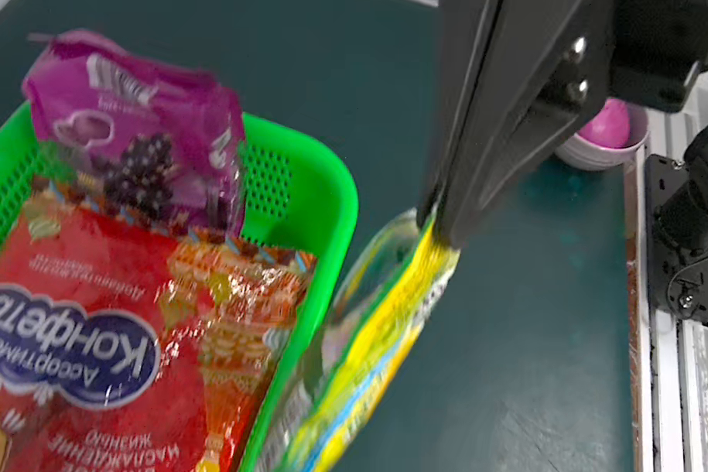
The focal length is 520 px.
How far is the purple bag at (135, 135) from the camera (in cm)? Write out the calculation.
Physical size ≈ 11.0 cm
Edges: (111, 207), (161, 63)
Size in pixels = √((161 − 111)² + (207 − 63)²) = 152 px
Distance = focal length × physical size / size in pixels = 520 × 11.0 / 152 = 37.6 cm
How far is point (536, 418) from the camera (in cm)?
46.1
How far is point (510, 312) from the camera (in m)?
0.502
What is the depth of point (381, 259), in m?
0.152
